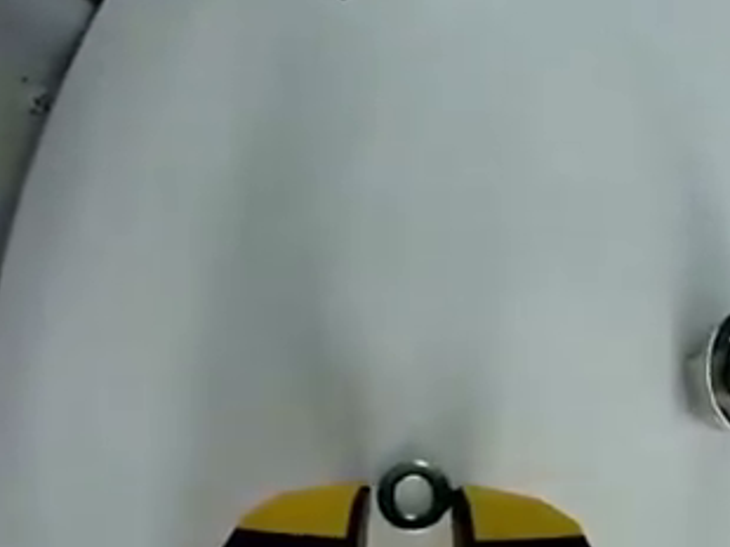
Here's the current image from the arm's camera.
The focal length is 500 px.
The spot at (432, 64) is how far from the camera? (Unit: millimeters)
Close to 158 mm.
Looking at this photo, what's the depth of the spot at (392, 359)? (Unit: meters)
Depth: 0.130 m.
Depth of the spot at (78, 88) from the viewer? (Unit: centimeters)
The spot at (78, 88) sits about 16.7 cm away.
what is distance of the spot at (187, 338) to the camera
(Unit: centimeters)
Looks like 13.5 cm.
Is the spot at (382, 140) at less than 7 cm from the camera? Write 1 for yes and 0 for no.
0
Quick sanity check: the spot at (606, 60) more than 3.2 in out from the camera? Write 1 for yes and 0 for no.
1
